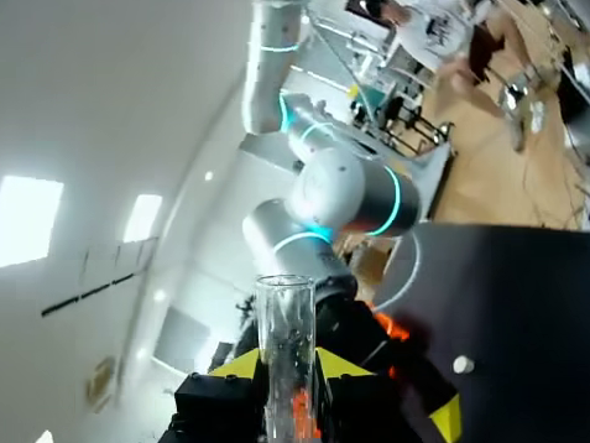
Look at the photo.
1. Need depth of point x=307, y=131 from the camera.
49.9 centimetres
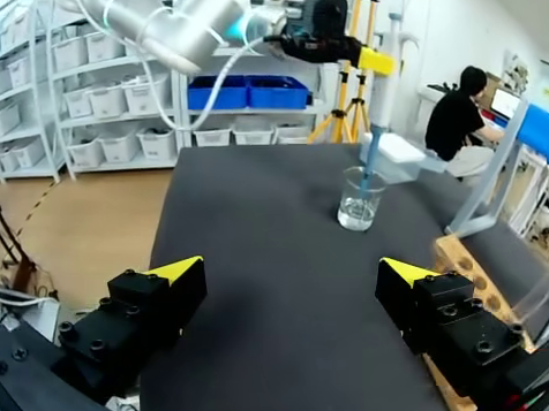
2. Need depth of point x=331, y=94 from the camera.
206.0 centimetres
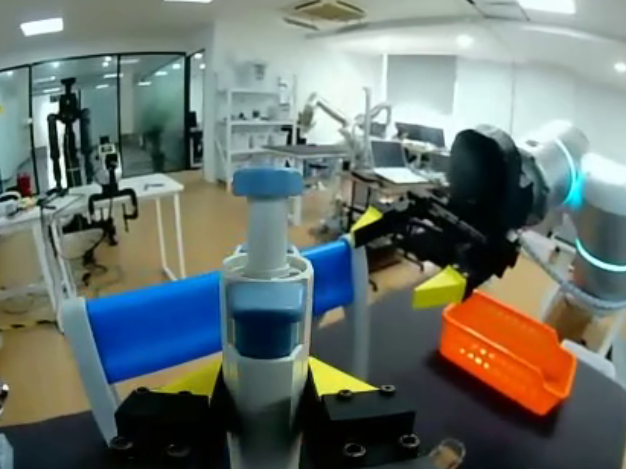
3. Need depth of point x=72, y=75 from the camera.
372.9 centimetres
